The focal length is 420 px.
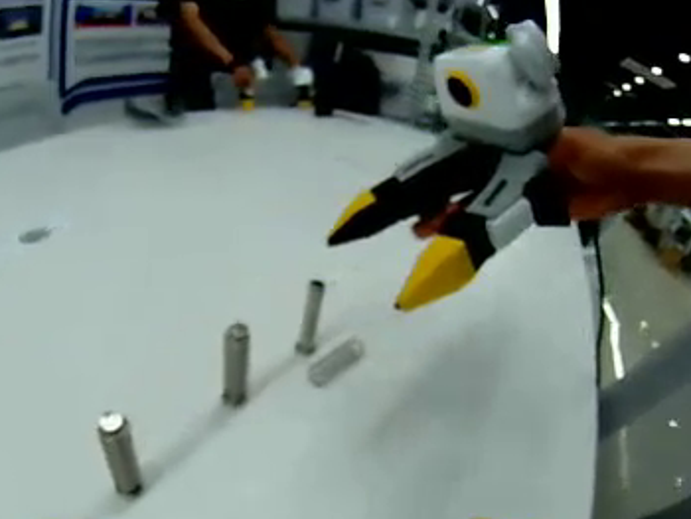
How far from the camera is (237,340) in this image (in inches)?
8.83

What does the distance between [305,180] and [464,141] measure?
45.2 cm

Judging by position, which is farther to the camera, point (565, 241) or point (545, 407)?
point (565, 241)

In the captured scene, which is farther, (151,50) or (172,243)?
(151,50)

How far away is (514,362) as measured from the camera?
356mm

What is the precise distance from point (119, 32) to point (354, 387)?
2.467 m

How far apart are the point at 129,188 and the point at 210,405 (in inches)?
17.36

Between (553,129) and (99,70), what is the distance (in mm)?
2415

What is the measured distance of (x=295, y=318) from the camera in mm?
344

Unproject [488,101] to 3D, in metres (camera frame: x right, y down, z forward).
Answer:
(0.089, -0.098, 0.234)

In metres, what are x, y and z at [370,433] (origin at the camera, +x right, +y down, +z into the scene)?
(0.018, 0.109, 0.250)

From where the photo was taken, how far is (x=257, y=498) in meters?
0.191

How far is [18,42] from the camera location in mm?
1376

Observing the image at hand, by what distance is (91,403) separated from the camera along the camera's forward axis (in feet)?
0.708

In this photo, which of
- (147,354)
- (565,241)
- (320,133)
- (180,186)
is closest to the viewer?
(147,354)

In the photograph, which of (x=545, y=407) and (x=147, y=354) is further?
(x=545, y=407)

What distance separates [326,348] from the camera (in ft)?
1.041

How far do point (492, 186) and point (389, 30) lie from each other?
2.324 metres

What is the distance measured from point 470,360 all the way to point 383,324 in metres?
0.083

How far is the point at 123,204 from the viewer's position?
49.7 cm

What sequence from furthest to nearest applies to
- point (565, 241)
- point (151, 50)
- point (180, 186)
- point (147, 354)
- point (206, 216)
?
point (151, 50) > point (565, 241) > point (180, 186) > point (206, 216) > point (147, 354)

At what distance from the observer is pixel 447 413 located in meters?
0.280

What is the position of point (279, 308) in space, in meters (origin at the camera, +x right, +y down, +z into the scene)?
(-0.056, 0.042, 0.351)
